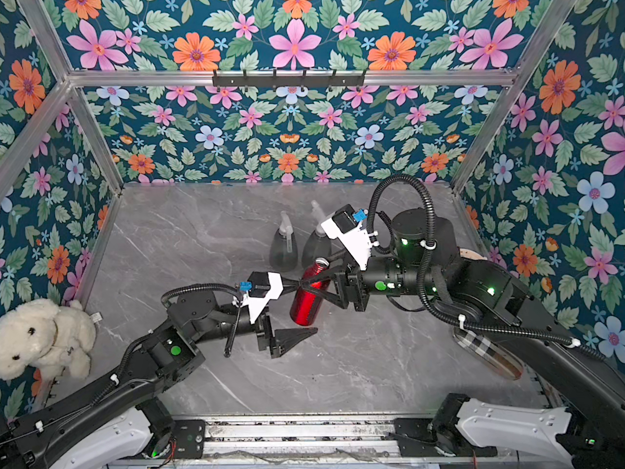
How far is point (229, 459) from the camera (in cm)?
72.5
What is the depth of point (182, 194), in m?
1.21
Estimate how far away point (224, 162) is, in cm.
119.7
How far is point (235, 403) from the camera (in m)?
0.80
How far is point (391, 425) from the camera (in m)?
0.78
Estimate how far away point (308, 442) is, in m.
0.76
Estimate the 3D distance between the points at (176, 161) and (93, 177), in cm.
26.3
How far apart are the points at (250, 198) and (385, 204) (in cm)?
45.3
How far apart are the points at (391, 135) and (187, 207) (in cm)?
69.4
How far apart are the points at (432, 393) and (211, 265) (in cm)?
64.2
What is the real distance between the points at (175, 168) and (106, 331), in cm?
55.5
